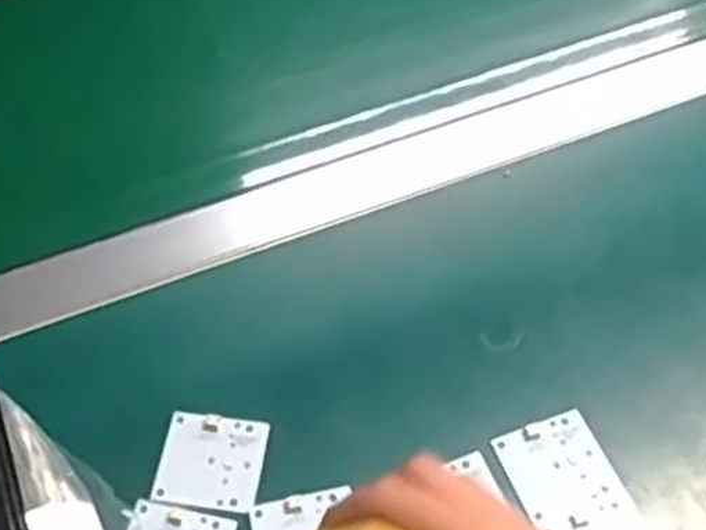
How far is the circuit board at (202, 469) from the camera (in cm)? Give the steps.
Edge pixels: (161, 453), (262, 472)
Physical size ≈ 4.9 cm
Apparent size = √((262 − 161)² + (472 − 453)²) = 103 px
Focal length ≈ 930 px
Depth = focal length × physical size ÷ apparent size = 930 × 4.9 ÷ 103 = 44.2 cm
